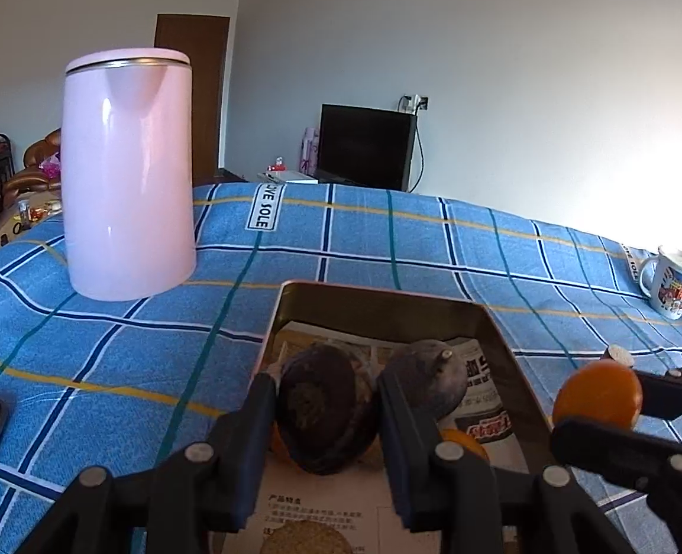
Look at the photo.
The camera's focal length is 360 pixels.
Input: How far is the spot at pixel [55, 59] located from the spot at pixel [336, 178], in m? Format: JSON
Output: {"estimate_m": 3.37}
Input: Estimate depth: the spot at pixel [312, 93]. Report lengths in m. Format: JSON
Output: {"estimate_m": 2.44}
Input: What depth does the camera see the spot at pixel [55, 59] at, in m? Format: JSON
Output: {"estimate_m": 2.34}
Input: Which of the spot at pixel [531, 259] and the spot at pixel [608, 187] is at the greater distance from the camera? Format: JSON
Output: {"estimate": "spot at pixel [608, 187]"}
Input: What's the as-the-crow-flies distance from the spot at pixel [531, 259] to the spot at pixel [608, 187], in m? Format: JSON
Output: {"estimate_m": 0.96}
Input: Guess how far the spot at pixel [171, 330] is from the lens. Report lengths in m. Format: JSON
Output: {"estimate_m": 0.25}
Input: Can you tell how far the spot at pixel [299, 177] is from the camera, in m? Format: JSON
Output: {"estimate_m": 2.27}
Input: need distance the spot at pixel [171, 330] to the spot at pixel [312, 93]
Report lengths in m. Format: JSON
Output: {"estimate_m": 2.60}
